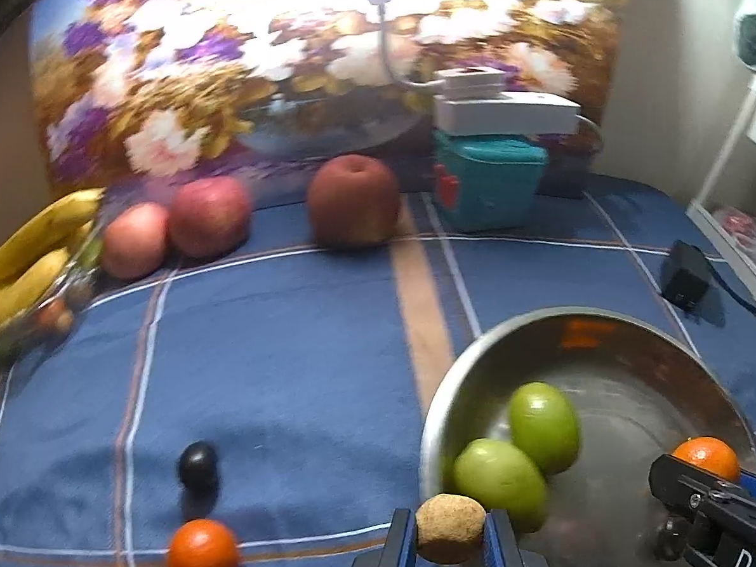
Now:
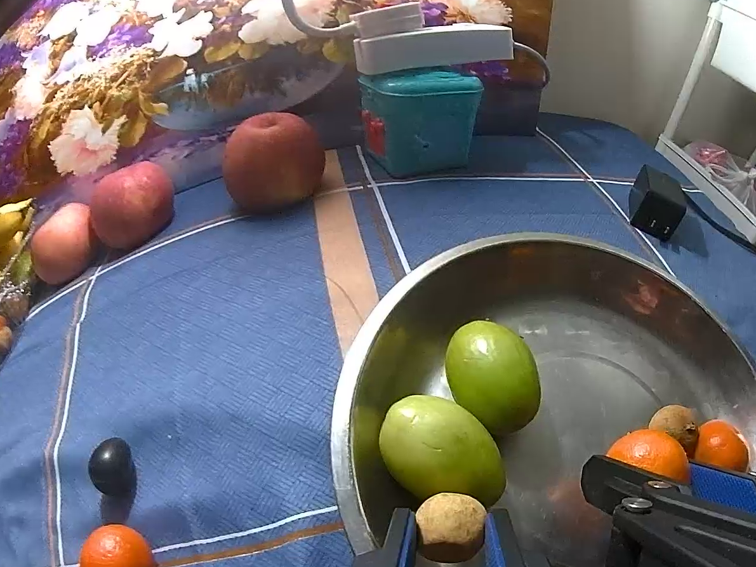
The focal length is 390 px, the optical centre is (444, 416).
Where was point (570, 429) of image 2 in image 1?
[596, 474]
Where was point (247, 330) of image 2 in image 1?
[333, 361]
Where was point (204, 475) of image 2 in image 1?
[291, 485]
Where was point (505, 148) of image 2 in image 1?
[556, 211]
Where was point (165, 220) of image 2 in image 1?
[243, 237]
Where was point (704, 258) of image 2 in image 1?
[721, 328]
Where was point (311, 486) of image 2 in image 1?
[393, 502]
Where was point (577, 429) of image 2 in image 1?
[602, 474]
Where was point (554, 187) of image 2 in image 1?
[597, 255]
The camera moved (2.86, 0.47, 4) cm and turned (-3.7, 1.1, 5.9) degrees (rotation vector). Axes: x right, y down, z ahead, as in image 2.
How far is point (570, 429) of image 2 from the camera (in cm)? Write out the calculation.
Same point in image 1: (596, 474)
Lens distortion: too large to triangulate
Estimated depth ≈ 18.0 cm
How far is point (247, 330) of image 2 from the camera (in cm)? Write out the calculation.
Same point in image 1: (333, 361)
Lens distortion: too large to triangulate
Estimated depth ≈ 18.1 cm
